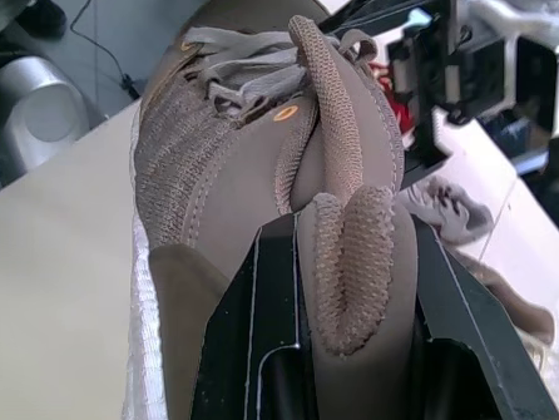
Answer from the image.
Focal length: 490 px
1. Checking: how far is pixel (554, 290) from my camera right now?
26.8 inches
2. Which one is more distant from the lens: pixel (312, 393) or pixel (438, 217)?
pixel (438, 217)
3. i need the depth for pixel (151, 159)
5.5 inches
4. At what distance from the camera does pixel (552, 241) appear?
28.2 inches
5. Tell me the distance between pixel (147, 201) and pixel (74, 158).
10.8 inches
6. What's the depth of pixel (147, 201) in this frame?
5.0 inches
